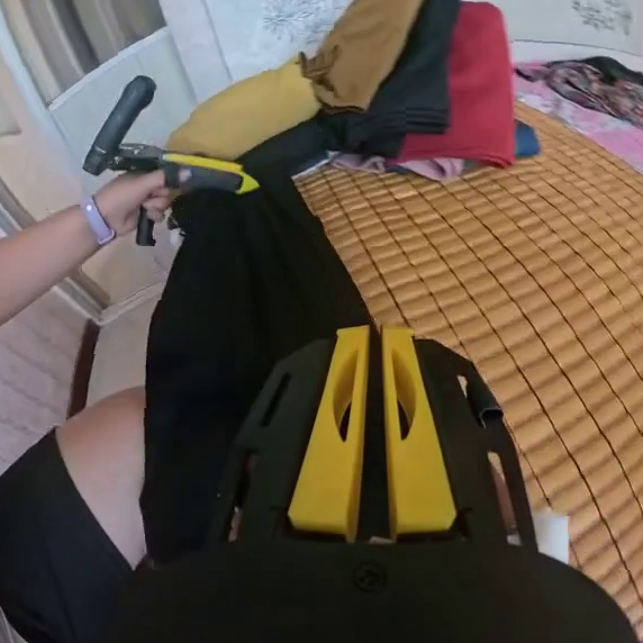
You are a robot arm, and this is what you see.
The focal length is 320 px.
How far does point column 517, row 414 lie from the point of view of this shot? 9 in, roughly.
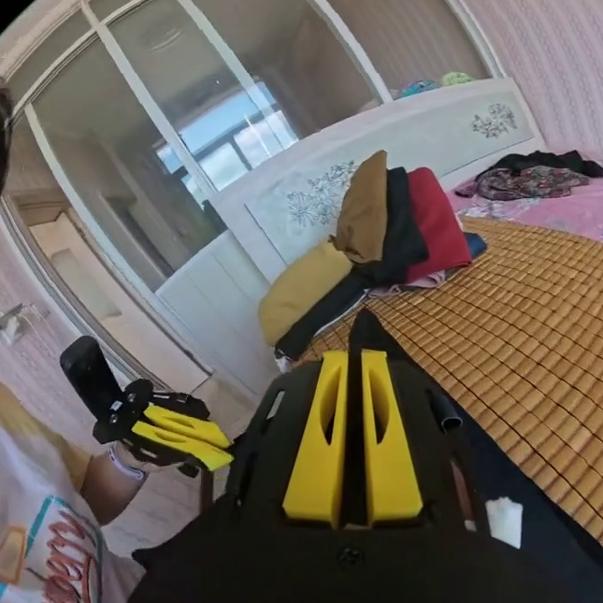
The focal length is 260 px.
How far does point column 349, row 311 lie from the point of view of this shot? 30 in, roughly.
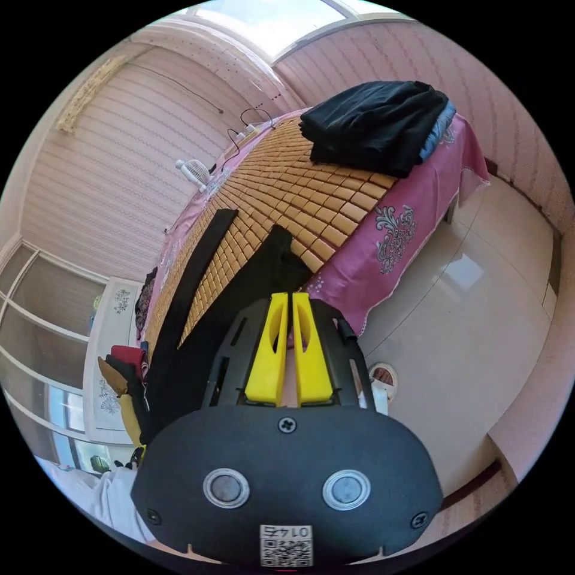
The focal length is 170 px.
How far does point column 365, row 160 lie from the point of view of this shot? 8 in, roughly.
